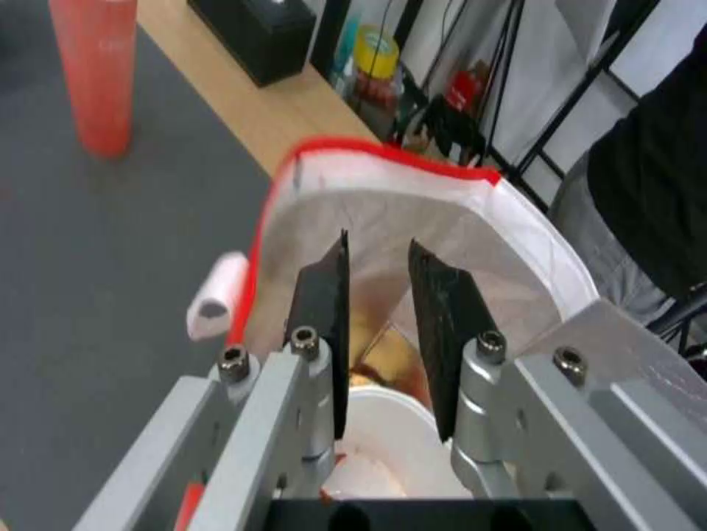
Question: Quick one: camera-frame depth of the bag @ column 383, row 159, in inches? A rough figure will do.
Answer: Around 9 in.

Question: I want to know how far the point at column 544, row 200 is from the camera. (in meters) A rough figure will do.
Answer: Around 2.68 m.

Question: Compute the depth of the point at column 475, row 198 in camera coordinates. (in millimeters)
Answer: Around 257 mm.

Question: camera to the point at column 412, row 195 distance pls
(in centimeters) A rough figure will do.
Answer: Around 24 cm.

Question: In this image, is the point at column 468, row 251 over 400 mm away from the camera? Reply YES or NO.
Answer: NO.

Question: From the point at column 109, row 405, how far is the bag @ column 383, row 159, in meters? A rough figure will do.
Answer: Around 0.32 m.

